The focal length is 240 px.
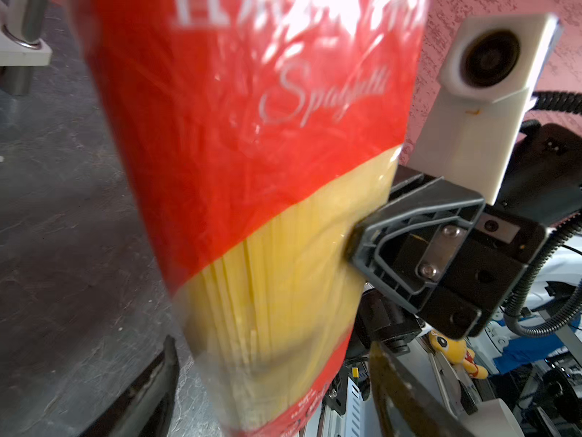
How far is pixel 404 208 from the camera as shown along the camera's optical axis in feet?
0.336

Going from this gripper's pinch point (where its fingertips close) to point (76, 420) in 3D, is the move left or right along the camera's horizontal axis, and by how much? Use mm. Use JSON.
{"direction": "left", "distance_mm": 157}

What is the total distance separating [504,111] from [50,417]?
0.337 metres

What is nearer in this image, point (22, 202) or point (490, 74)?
point (490, 74)

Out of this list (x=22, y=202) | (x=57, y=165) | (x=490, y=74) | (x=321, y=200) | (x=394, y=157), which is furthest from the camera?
(x=57, y=165)

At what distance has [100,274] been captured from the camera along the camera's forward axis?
0.240 metres

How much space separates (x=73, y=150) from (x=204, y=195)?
0.358 metres

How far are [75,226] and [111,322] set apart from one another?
105 millimetres

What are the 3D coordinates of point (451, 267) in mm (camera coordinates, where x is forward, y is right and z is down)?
(139, 86, 25)

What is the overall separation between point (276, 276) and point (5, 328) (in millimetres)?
249

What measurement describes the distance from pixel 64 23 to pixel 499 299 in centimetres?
65.4

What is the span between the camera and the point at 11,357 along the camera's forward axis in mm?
169

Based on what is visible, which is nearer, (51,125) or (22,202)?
(22,202)

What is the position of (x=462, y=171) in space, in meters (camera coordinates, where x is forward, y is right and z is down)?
(0.142, 0.093, -0.024)

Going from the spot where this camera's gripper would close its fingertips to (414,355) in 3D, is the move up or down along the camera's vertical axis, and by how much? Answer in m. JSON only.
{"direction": "down", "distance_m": 0.282}

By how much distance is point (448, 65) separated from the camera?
0.130 m

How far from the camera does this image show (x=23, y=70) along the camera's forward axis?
0.254 m

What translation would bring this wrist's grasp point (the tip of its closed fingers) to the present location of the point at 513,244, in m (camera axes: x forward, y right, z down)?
(0.038, 0.119, -0.038)

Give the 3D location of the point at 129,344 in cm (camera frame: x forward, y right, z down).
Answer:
(22.7, -15.7, 11.4)

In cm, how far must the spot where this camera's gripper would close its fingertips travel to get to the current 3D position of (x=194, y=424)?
21.3

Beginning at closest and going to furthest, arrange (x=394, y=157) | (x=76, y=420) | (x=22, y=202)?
(x=394, y=157)
(x=76, y=420)
(x=22, y=202)

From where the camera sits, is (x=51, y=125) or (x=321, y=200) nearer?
(x=321, y=200)

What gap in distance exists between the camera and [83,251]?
0.239m

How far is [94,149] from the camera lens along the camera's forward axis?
30.9cm

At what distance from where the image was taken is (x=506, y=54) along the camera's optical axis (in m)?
0.116

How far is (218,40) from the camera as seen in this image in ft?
0.126

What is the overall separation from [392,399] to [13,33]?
42.3cm
